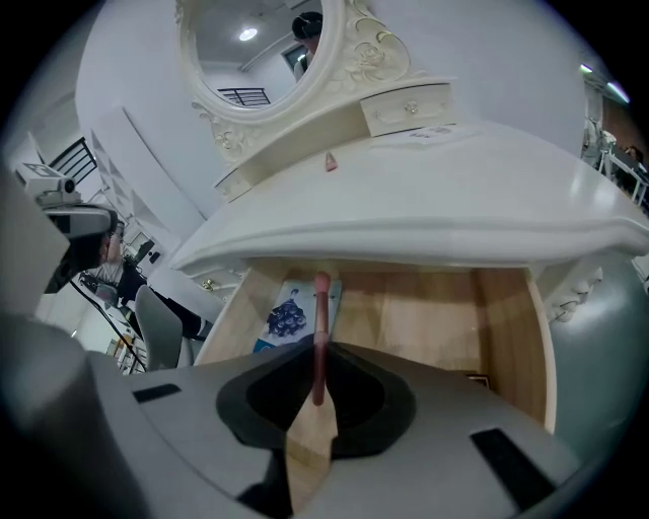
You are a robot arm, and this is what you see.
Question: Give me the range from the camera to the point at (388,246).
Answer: Approx. 7.2 centimetres

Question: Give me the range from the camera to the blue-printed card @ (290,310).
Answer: Approx. 22.8 centimetres

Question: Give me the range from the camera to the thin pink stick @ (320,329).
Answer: Approx. 11.9 centimetres

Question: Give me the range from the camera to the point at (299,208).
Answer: Approx. 12.1 centimetres

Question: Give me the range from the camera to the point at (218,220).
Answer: Approx. 33.6 centimetres

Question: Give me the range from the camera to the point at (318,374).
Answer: Approx. 10.2 centimetres

